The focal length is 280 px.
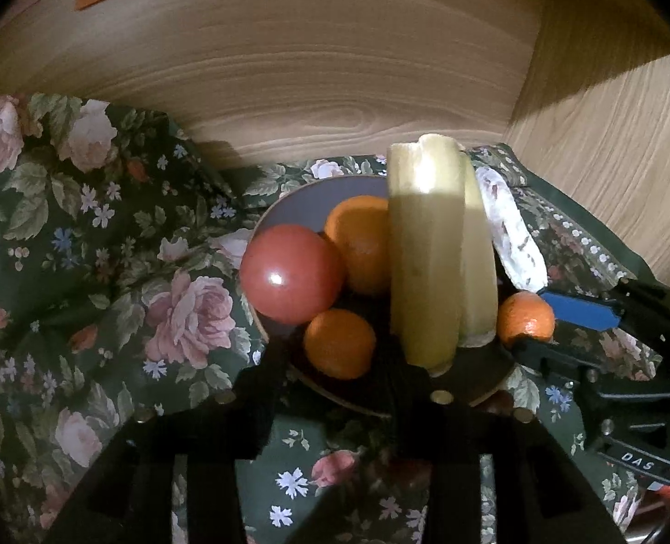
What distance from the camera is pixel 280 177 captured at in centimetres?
23.3

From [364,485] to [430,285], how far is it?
9.9cm

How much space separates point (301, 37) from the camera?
0.564 feet

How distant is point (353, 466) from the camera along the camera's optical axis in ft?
0.367

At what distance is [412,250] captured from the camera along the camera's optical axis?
0.359 ft

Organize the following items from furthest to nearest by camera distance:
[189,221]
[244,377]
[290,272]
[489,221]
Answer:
[189,221], [489,221], [290,272], [244,377]

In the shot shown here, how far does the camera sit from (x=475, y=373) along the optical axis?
136 mm

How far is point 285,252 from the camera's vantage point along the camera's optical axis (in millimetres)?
120

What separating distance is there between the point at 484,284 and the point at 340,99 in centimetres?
21.2

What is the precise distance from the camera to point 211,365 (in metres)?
0.136

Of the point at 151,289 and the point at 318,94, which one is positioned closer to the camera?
the point at 151,289

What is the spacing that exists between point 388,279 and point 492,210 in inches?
2.93

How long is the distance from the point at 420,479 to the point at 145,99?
0.312 m

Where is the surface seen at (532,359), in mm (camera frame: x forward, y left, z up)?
(113, -100, -45)

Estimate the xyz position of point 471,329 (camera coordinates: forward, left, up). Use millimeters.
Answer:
(133, -71, -30)

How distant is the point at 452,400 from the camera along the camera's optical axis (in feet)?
0.239

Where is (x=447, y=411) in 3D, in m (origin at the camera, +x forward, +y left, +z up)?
(0.069, -0.032, -0.040)

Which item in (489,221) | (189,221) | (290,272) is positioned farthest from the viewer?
(189,221)

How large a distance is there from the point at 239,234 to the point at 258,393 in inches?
6.07

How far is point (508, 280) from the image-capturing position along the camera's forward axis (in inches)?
6.06

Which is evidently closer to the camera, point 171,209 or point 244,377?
point 244,377

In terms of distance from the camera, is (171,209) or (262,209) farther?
(262,209)

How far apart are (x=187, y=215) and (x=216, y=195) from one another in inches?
1.39
